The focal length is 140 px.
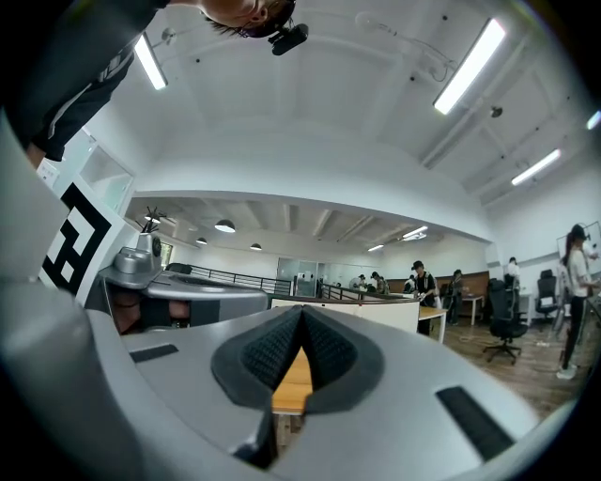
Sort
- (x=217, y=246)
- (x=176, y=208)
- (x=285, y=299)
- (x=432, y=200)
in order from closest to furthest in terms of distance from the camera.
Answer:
(x=285, y=299) < (x=432, y=200) < (x=176, y=208) < (x=217, y=246)

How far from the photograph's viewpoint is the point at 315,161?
1.846 meters

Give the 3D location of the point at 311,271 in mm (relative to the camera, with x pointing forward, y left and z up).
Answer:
(6181, -400, -1605)

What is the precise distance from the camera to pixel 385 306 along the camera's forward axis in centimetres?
130.9

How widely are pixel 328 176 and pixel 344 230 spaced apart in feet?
13.619

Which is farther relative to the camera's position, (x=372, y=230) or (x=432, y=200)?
(x=372, y=230)

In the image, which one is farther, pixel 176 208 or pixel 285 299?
pixel 176 208

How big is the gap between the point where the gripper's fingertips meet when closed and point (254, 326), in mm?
41

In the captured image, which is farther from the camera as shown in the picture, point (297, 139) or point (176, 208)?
point (176, 208)

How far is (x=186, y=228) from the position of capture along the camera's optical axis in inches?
182.21

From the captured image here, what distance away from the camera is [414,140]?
1811mm

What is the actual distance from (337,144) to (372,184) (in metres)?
0.857

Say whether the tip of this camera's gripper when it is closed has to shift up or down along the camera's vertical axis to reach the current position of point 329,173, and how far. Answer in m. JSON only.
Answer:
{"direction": "up", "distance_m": 0.907}

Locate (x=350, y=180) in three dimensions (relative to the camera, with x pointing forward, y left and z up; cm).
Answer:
(180.3, -66.2, 75.7)

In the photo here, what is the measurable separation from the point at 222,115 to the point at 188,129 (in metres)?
0.731

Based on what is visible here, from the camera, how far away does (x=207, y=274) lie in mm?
5559

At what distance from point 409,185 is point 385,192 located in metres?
0.600

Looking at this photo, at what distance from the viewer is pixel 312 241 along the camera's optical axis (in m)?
6.099

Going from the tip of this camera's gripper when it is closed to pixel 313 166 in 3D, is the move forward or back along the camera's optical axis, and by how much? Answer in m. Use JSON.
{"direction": "forward", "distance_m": 1.709}

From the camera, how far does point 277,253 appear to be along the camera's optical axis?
19.363 ft

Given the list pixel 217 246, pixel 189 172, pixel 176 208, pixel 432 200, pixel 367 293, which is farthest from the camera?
pixel 217 246

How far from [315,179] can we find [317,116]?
122.0 centimetres

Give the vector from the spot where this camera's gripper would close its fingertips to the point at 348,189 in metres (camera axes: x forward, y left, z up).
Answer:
(1.652, -0.620, 0.671)

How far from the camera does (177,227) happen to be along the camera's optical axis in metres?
4.279

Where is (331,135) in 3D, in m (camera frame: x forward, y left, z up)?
(2.001, -0.484, 1.644)

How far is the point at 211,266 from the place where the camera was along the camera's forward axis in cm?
562.2

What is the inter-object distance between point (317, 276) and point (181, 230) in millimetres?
5925
